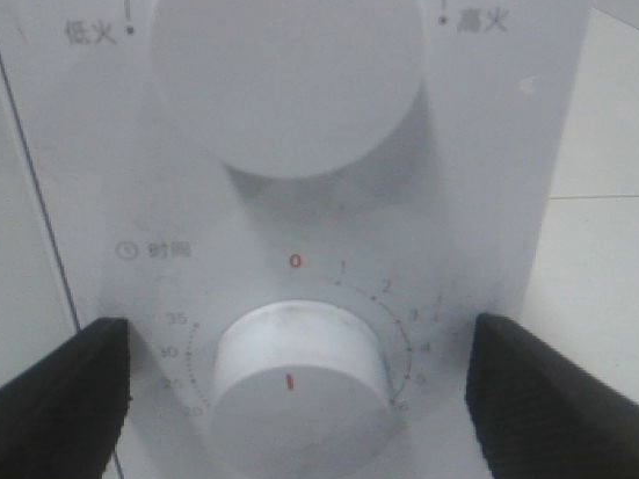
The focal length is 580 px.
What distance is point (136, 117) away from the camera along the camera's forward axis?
0.317ft

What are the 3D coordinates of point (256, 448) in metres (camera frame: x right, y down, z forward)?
(-0.013, 0.042, 0.119)

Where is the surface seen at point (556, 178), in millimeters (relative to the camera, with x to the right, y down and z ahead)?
(173, -45, 430)

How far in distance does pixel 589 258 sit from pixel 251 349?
0.967 ft

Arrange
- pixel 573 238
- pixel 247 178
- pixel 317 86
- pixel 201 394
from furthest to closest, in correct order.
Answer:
pixel 573 238, pixel 201 394, pixel 247 178, pixel 317 86

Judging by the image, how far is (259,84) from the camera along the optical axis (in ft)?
0.25

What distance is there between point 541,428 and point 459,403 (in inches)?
1.77

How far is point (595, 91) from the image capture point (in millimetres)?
577

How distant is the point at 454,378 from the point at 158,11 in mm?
100

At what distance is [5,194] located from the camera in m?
0.10

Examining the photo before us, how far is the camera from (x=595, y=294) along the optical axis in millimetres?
323

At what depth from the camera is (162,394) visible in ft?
0.44

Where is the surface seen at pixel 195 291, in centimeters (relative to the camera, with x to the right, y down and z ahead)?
(-2.5, 1.1, 11.7)

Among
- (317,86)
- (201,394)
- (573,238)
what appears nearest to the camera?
(317,86)

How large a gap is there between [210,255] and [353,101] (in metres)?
0.05

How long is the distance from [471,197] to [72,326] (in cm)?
8.5

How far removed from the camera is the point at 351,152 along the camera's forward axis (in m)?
0.08

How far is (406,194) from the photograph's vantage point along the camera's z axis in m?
0.11

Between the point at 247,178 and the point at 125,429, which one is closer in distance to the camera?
the point at 247,178

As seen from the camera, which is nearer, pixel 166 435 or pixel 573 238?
pixel 166 435

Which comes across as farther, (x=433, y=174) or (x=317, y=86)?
(x=433, y=174)

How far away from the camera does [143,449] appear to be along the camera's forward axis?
0.14m

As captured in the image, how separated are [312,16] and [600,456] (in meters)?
0.07
